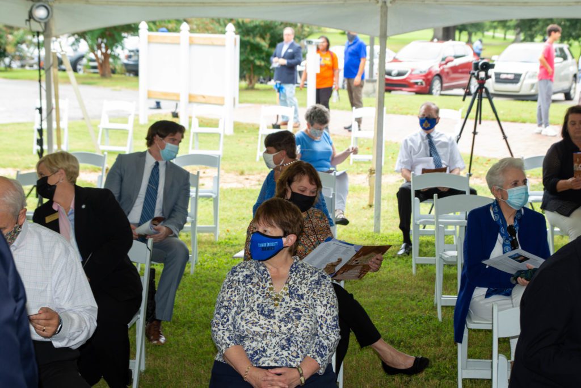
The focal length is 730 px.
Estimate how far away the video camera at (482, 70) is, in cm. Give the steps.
Endpoints: (472, 67), (494, 67)
Physical span ≈ 26.0 cm
Span in the image = 494 − 472 = 22 px
Distance = focal length × physical span / span in the image = 730 × 26.0 / 22 = 862.7 cm
